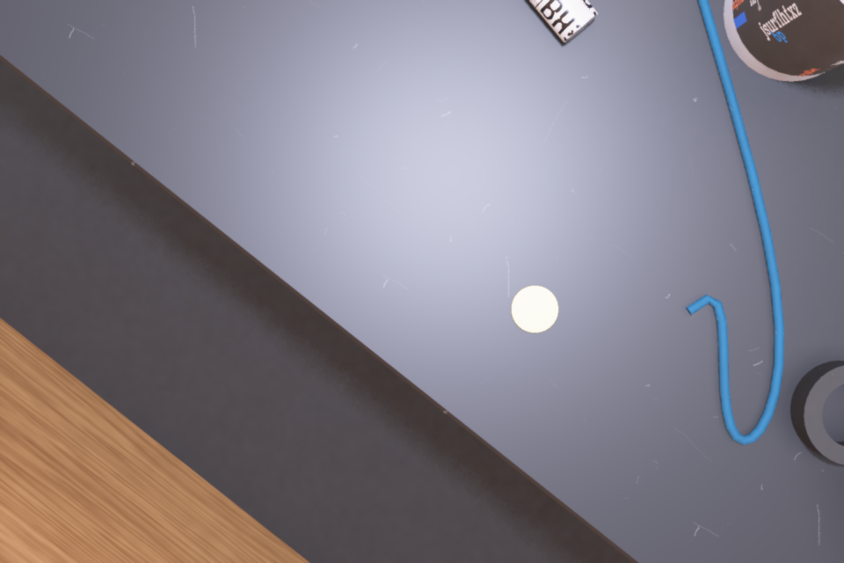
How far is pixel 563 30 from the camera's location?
50.7 cm

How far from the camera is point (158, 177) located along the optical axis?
52.4cm

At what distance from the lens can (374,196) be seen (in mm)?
525

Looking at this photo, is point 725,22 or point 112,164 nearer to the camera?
point 725,22

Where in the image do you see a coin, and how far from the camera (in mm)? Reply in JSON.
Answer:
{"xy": [534, 309], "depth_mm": 524}

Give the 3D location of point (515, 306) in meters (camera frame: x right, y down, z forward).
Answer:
(0.046, 0.012, 0.524)

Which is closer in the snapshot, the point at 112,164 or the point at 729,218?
the point at 729,218

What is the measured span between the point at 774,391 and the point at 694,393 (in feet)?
0.125

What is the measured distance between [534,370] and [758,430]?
114mm

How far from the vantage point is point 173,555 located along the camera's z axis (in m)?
0.990

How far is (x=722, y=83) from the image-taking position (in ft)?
1.710

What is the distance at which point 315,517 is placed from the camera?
1.246m

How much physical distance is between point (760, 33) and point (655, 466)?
0.214 meters

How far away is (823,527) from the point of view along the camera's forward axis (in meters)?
0.528

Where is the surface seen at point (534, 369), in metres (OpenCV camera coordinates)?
(0.056, 0.044, 0.526)

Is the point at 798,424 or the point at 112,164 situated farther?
the point at 112,164

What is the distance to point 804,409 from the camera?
508mm

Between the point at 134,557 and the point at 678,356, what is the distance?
590mm
